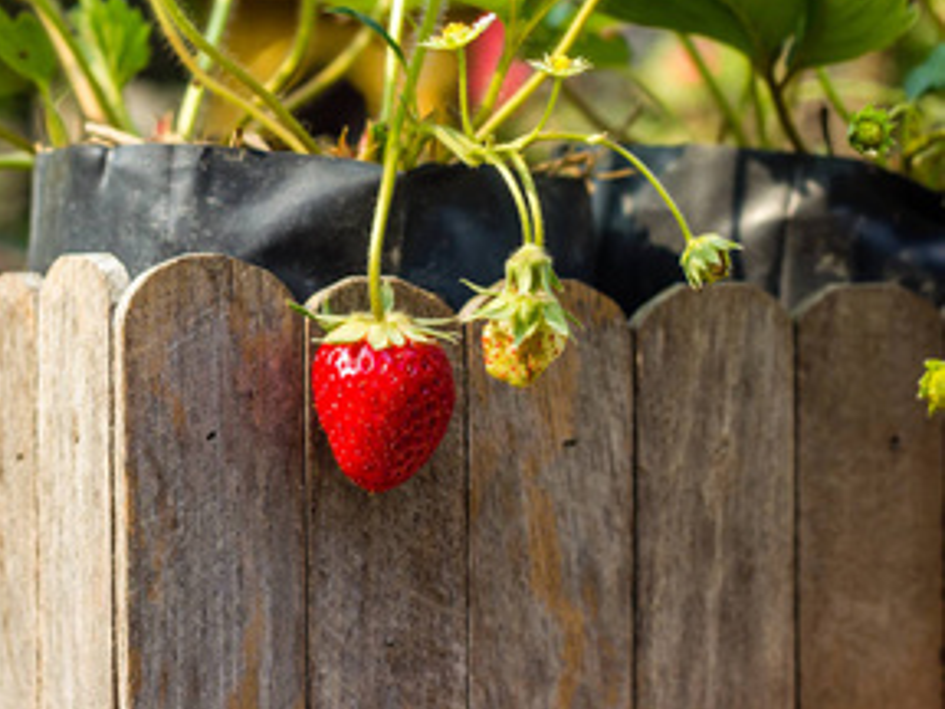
Q1. Give your best guess for how wide the green unripe strawberry at 523,320 is.
A1. 2.0 centimeters

Q2. Give your best guess for how wide the ripe red strawberry at 382,398 is.
A2. 2.8 centimeters

Q3. How distant is the plant stem at 392,146 from the ripe red strawberry at 382,398?
A3. 5.9 centimeters

